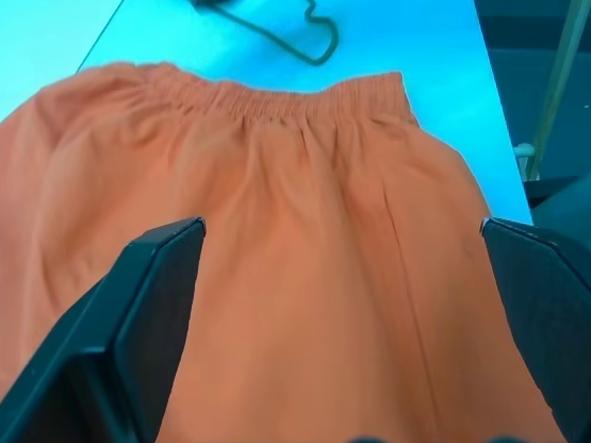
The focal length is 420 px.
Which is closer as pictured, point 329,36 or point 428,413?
point 428,413

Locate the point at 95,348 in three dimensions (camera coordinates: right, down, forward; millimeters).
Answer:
(-28, 18, 59)

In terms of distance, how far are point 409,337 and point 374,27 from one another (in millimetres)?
261

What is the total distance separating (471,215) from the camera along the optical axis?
0.742 feet

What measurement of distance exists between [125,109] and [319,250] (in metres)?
0.164

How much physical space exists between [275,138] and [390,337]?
0.139 m

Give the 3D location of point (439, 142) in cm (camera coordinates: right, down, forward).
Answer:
(8.7, -4.8, 25.2)

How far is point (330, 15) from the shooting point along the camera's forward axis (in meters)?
0.363

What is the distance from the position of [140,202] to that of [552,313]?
22.3 centimetres

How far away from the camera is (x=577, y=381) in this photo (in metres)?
0.070

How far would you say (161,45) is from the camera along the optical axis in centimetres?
38.5

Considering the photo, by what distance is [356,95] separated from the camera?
27.7 centimetres

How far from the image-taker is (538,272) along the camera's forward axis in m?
0.082

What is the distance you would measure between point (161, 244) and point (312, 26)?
1.087 ft

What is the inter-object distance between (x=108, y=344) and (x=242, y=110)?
0.236m

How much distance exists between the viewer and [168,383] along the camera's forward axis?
0.081 metres

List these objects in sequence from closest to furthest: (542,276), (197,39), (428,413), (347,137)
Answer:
(542,276)
(428,413)
(347,137)
(197,39)

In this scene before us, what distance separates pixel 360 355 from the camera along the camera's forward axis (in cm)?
19.9

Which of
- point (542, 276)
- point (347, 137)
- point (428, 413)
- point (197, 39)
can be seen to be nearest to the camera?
point (542, 276)

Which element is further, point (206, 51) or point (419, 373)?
point (206, 51)

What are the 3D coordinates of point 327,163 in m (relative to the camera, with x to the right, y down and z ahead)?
(0.020, -0.036, 0.257)

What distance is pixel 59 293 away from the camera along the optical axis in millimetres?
226

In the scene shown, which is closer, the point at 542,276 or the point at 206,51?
the point at 542,276
